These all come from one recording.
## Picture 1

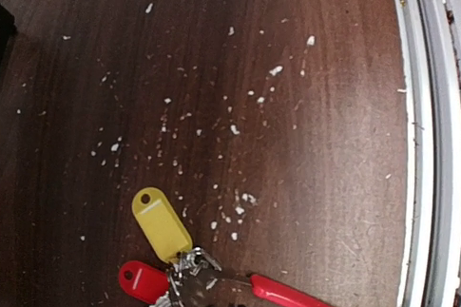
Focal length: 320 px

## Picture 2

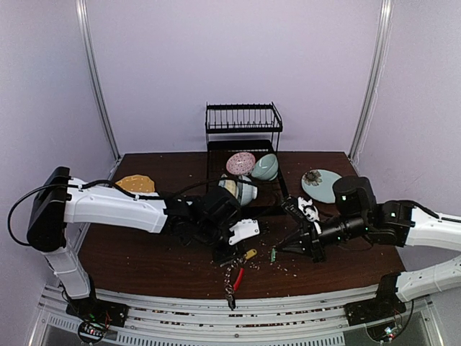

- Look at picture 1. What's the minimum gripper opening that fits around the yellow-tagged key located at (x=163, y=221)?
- about 0.023 m
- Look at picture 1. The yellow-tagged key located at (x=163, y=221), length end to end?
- about 0.043 m
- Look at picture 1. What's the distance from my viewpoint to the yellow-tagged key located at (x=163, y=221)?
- about 0.176 m
